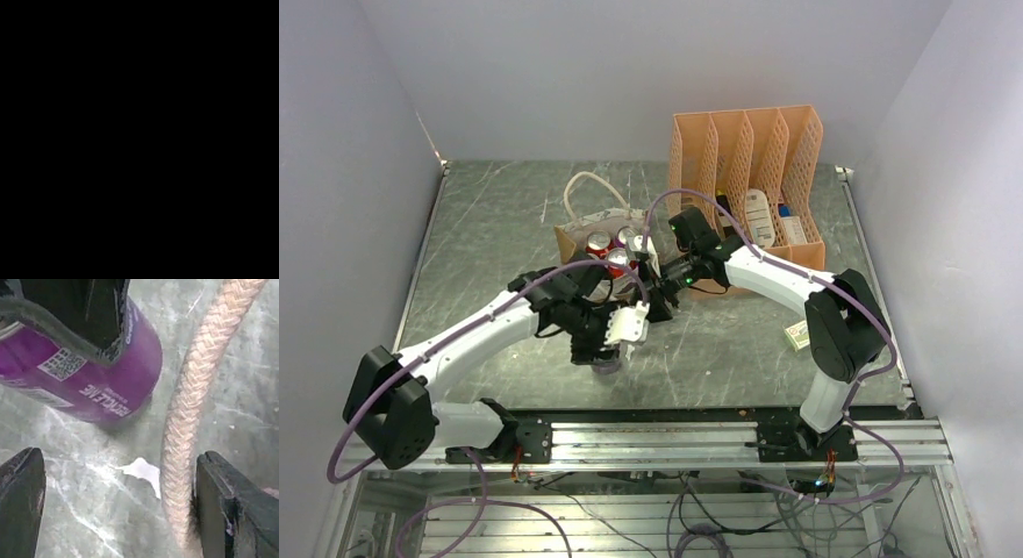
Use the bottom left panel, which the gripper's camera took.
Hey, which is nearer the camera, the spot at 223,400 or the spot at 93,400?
The spot at 93,400, it seems.
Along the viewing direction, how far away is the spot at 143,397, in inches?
Looks like 9.9 inches.
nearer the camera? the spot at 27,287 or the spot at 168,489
It looks like the spot at 27,287 is nearer.
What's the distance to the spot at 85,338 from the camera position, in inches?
Roughly 6.0 inches from the viewpoint.
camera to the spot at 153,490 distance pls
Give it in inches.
Roughly 10.7 inches from the viewpoint.
